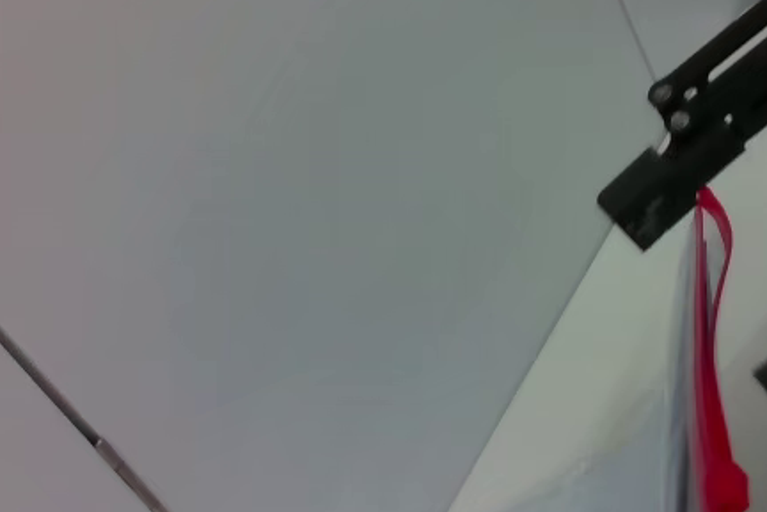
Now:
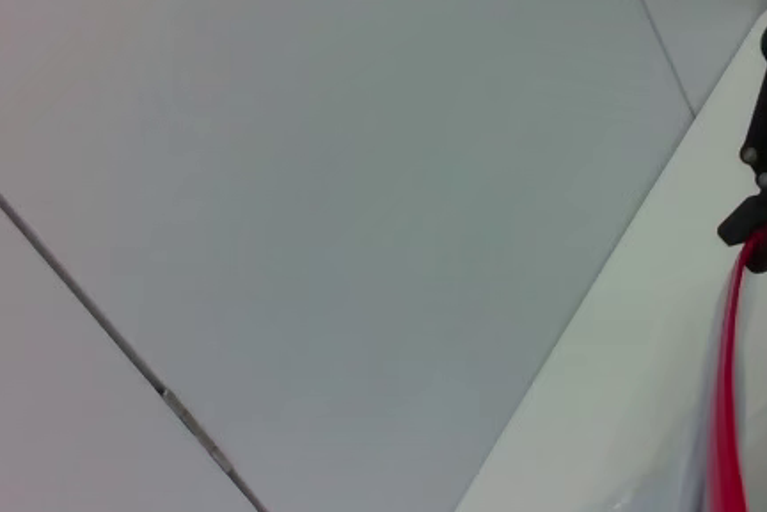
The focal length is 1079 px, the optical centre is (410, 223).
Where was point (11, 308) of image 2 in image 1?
out of view
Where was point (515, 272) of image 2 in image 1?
[486, 293]
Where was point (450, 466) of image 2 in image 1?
[416, 507]
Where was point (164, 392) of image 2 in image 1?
[97, 441]
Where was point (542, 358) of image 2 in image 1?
[514, 384]
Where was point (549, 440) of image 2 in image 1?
[523, 476]
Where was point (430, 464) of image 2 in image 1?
[395, 506]
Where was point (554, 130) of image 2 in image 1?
[528, 139]
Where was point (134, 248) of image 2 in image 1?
[62, 279]
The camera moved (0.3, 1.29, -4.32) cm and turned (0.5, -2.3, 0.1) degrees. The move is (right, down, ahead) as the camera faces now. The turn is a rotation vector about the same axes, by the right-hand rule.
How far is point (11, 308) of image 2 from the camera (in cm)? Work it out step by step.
Same point in image 1: out of view, so can't triangulate
Depth ≈ 37.3 cm
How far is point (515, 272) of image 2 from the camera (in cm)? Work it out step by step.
Same point in image 1: (486, 293)
Lens distortion: small
With the camera's turn undone = (486, 293) rotated by (-0.5, 2.3, -0.1) degrees = (530, 303)
Parallax in y = 303 − 272 = 31 px
Pixels from centre = 303 − 223 = 80 px
Depth = (focal length × move down − pixels from centre × move ahead) ÷ parallax = (1079 × 1.29 − 80 × (-4.32)) ÷ 31 = (1391.91 − (-345.6)) ÷ 31 = 1737.51 ÷ 31 = 56.0 cm
